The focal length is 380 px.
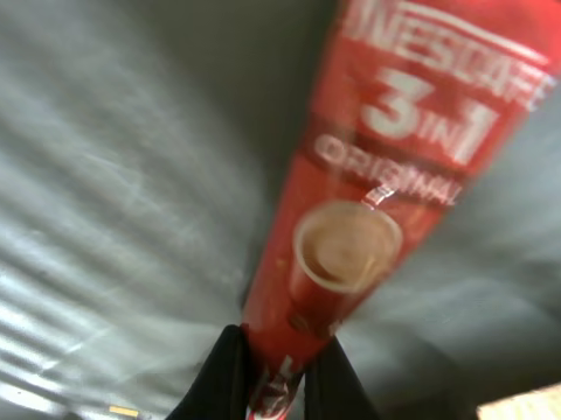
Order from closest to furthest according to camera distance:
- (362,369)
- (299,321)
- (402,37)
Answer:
1. (402,37)
2. (299,321)
3. (362,369)

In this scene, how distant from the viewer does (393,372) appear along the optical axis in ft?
0.352

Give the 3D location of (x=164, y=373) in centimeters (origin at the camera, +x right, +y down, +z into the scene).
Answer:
(-3.8, 5.3, 12.1)

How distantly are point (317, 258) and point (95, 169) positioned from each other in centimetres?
4.6

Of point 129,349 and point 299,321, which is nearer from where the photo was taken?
point 299,321

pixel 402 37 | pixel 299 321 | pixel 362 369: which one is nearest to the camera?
pixel 402 37

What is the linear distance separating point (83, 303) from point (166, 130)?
0.197 ft

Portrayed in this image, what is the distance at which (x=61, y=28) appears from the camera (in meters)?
0.057

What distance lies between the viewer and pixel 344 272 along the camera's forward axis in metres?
0.069

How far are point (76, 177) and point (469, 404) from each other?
0.352 feet

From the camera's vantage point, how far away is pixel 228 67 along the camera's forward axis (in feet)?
0.200

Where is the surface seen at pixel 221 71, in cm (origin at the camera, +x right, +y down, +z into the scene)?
(-1.0, -2.2, 6.1)

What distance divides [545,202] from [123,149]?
8.3cm

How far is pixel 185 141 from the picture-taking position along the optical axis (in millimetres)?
69

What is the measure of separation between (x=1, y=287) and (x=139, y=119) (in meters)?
0.067

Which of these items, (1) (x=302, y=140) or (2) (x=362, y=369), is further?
(2) (x=362, y=369)

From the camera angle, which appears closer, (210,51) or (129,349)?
(210,51)

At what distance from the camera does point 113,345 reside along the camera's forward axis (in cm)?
11.2

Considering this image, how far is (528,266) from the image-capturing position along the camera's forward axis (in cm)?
8.7

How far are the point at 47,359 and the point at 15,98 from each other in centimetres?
9.0

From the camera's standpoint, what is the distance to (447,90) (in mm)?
56

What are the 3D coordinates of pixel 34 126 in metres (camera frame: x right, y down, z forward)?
(-0.045, -0.015, 0.068)

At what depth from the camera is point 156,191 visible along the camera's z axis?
7.7 cm
